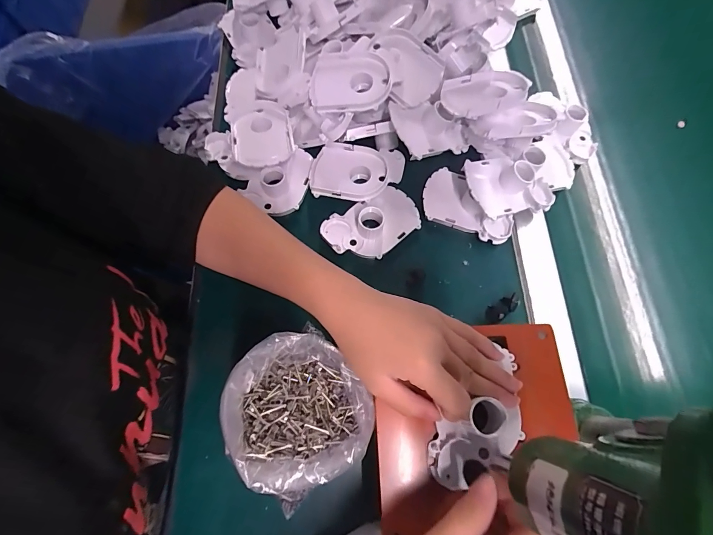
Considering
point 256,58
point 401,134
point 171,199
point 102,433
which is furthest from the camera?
point 256,58

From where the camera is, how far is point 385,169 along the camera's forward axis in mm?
393

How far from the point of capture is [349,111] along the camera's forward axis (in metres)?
0.371

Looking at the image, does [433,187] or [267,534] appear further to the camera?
[433,187]

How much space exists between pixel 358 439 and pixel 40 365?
0.201 m

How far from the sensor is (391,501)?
0.254m

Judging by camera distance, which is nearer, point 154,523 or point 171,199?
point 154,523

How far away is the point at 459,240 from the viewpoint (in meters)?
0.393

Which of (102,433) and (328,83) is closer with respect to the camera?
(102,433)

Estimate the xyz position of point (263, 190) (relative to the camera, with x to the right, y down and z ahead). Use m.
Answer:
(-0.104, -0.086, 0.397)

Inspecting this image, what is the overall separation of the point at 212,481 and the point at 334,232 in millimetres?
259

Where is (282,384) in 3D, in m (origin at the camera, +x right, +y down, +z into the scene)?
(-0.056, 0.089, 0.271)

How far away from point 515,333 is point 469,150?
0.227 meters

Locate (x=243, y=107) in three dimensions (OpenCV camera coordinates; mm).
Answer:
(-130, -185, 410)

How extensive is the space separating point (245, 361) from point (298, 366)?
0.040 metres

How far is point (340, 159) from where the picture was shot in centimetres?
40.6

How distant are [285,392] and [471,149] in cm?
33.0

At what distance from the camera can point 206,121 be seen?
0.750m

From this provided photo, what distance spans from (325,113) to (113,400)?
315 millimetres

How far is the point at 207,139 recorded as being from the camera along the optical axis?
1.381 ft

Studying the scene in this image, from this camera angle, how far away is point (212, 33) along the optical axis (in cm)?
66.5

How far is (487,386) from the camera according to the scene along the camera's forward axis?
0.864 ft

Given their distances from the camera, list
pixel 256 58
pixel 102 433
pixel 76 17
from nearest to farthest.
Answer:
pixel 102 433, pixel 256 58, pixel 76 17
